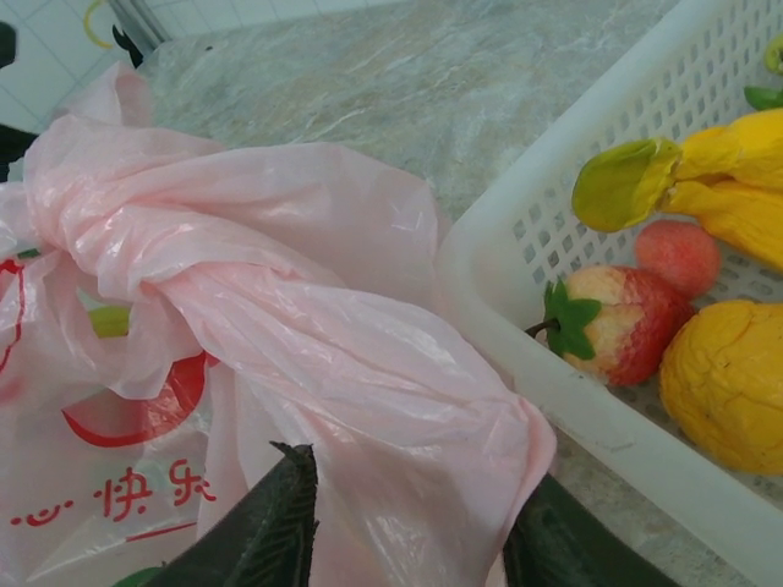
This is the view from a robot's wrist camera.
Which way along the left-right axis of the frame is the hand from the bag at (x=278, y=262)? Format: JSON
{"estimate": "right"}
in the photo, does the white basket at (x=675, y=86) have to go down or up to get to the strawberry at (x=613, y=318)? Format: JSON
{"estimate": "down"}
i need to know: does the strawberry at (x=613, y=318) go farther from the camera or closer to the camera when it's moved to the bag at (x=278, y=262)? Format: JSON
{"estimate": "closer"}
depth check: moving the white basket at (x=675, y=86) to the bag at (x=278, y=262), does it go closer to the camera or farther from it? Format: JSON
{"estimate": "closer"}
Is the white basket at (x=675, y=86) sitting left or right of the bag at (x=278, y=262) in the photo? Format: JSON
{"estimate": "right"}
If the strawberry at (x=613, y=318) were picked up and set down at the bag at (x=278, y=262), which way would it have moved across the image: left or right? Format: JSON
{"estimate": "left"}
